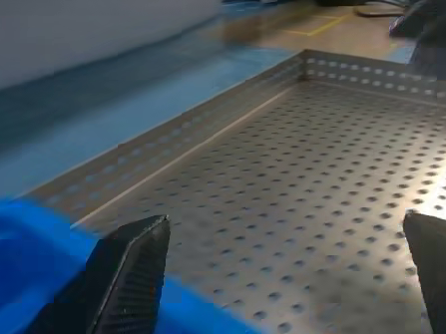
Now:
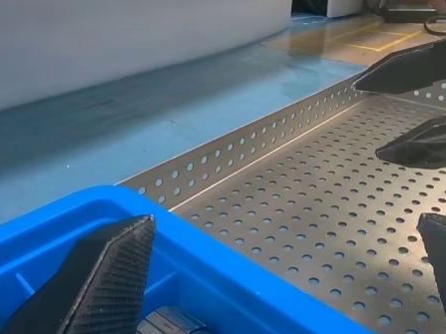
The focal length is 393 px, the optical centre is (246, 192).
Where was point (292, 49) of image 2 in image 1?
[226, 37]
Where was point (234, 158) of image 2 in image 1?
[157, 154]
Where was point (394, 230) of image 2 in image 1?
[315, 218]
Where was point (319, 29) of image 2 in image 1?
[253, 15]
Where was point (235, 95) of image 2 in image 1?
[164, 88]
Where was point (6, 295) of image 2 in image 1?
out of view
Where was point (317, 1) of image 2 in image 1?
out of view
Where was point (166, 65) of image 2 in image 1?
[91, 60]
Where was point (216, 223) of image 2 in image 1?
hidden
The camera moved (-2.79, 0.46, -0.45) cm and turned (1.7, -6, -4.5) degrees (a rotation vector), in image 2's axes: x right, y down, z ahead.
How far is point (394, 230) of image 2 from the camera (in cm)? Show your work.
Match in image 1: (315, 218)
Lens distortion: small
With the camera's turn undone = (315, 218) rotated by (-1.7, 6, 4.5) degrees = (356, 238)
Parallax in x = 356 - 394 = -38 px
Pixels from centre = 356 - 246 = 110 px
Depth = (focal length * move right - pixels from centre * move ahead) / parallax = (393 * (-2.79) - 110 * (-0.45)) / (-38) = (-1096.47 - (-49.5)) / (-38) = -1046.97 / (-38) = 27.6 cm
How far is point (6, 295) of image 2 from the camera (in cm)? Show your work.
Match in image 1: out of view, so can't triangulate
Depth by eye ~ 18.5 cm
